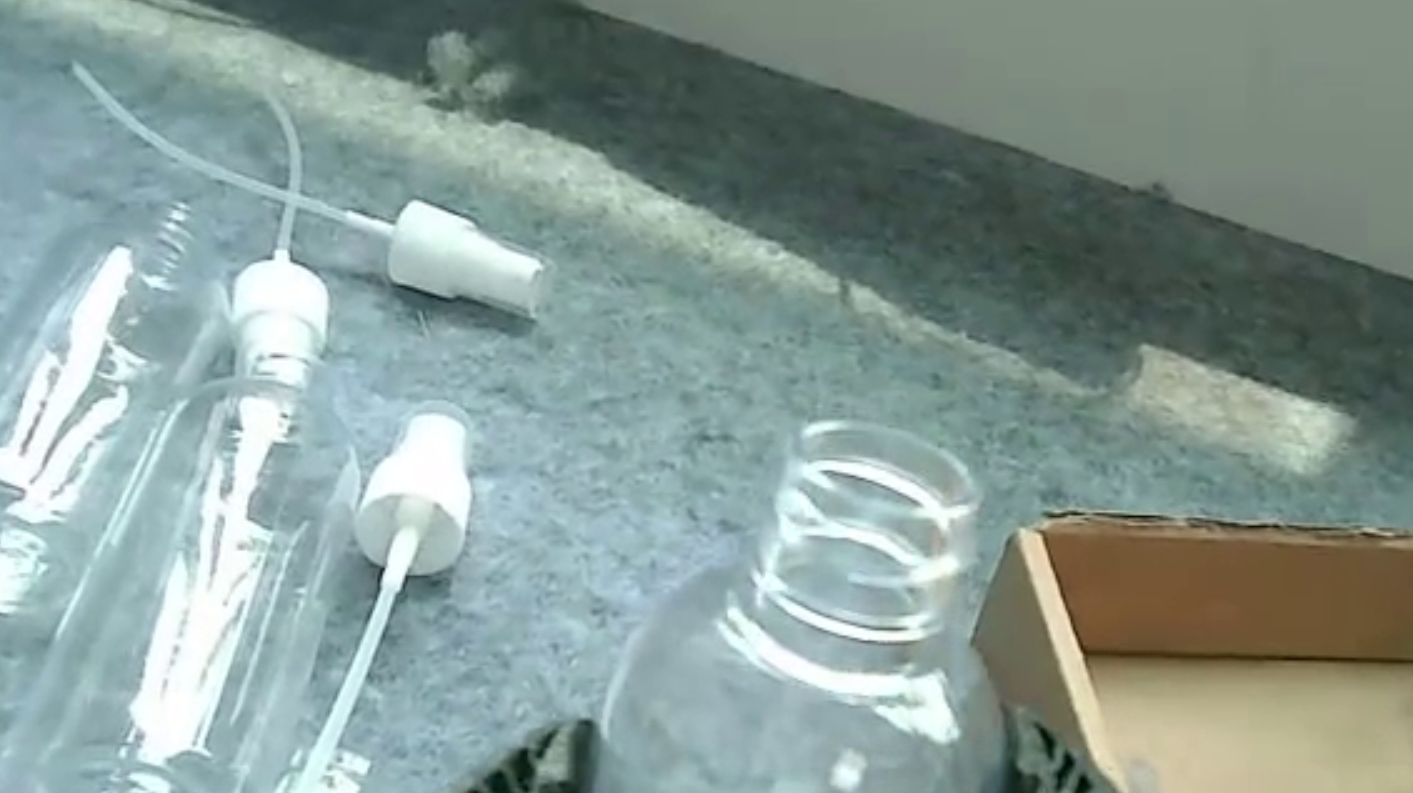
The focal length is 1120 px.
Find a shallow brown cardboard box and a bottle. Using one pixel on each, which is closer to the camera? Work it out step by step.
Shallow brown cardboard box: pixel (1254, 664), depth ≈ 26.7 cm
Bottle: pixel (168, 689), depth ≈ 22.1 cm
Comparison: 22.1 < 26.7
Closer: bottle
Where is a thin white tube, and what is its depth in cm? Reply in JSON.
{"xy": [118, 113], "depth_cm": 35.1}
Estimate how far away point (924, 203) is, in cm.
38.9
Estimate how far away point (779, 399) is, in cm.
30.9
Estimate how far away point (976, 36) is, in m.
0.407
